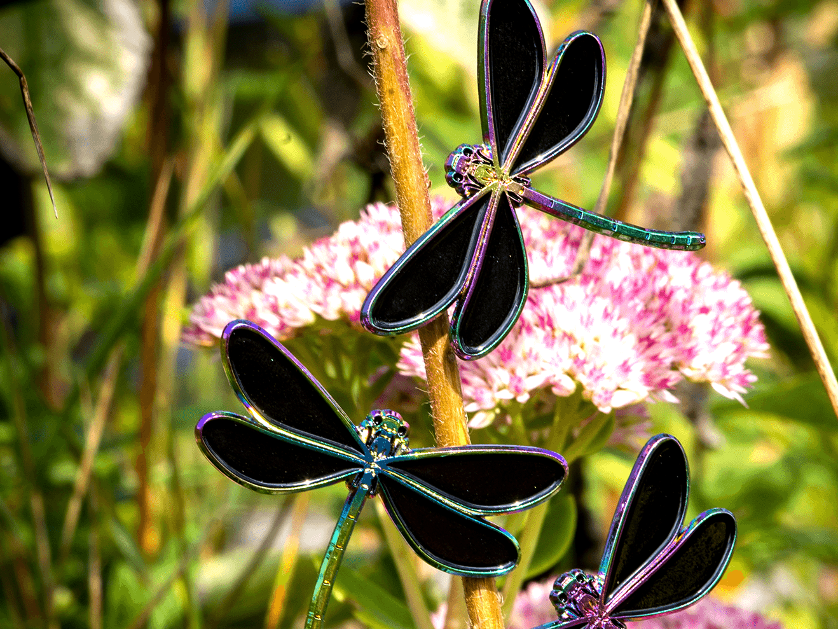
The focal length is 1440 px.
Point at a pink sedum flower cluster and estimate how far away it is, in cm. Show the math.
Location: (553, 330)
Endpoints: (213, 287), (764, 339)
Size in pixels = √((764 - 213)² + (339 - 287)²) = 553 px
Actual size ≈ 9.0 cm
Depth = focal length · actual size / size in pixels = 1440 · 9.0 / 553 = 23.4 cm
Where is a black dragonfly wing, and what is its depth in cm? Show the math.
Location: (486, 476)
Endpoints: (382, 465), (565, 477)
Size in pixels = √((565 - 382)² + (477 - 465)²) = 183 px
Actual size ≈ 2.5 cm
Depth = focal length · actual size / size in pixels = 1440 · 2.5 / 183 = 19.7 cm
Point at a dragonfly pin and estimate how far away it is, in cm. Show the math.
Location: (503, 182)
Endpoints: (451, 341), (580, 30)
Size in pixels = √((580 - 451)² + (341 - 30)²) = 337 px
Actual size ≈ 4.8 cm
Depth = focal length · actual size / size in pixels = 1440 · 4.8 / 337 = 20.5 cm
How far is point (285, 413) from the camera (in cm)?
20.0
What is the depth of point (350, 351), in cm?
24.8
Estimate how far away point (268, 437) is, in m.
0.197
